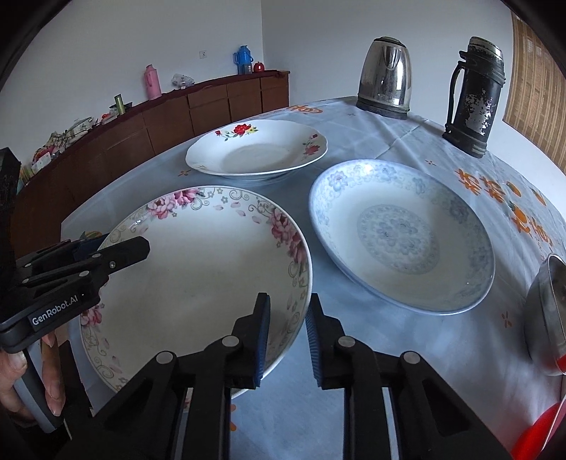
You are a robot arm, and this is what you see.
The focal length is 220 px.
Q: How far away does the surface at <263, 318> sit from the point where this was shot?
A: 3.8 inches.
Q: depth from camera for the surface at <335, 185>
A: 7.6 inches.
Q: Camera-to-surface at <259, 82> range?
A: 68.1 inches.
